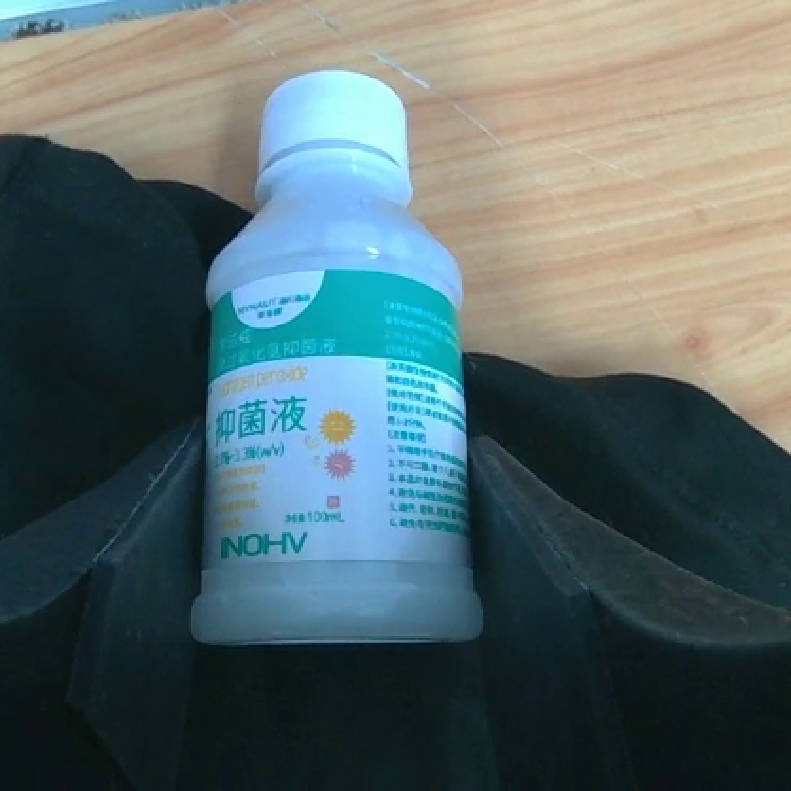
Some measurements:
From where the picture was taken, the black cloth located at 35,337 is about 0.129 m away.
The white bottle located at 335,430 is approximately 0.040 m in width.
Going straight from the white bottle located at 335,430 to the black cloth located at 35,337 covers 0.051 m.
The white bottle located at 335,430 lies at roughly 0.118 m from the camera.
